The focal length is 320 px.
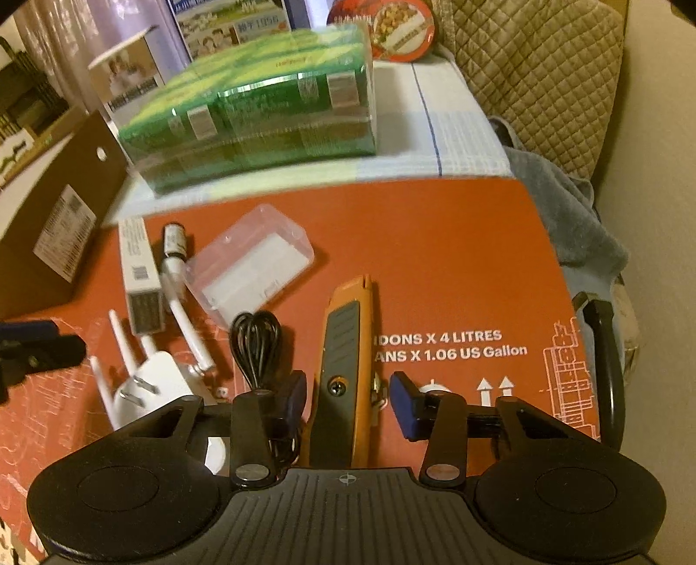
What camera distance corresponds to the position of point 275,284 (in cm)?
22.5

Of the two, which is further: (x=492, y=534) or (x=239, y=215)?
(x=239, y=215)

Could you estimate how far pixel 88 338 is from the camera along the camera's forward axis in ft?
0.770

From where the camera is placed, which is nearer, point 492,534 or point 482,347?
point 492,534

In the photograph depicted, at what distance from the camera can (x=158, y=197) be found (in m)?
0.325

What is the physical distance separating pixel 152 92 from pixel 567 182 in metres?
0.799

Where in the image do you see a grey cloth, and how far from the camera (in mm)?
(565, 208), 454 mm

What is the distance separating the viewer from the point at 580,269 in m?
0.494

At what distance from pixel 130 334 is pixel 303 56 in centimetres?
29.7

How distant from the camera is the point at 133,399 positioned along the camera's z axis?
159mm

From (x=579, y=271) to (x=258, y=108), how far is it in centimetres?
58.1

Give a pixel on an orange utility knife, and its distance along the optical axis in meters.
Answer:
[343, 370], 0.169 meters

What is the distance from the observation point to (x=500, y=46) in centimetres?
40.5

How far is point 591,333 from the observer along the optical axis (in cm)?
21.9

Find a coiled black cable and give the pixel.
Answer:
(257, 343)

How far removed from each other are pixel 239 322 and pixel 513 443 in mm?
169

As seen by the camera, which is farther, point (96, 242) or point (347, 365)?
point (96, 242)

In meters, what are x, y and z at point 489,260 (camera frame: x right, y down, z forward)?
(0.099, -0.028, 0.212)

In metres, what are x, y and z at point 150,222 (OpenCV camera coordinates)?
(-0.219, -0.086, 0.306)

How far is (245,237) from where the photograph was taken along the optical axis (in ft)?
0.784
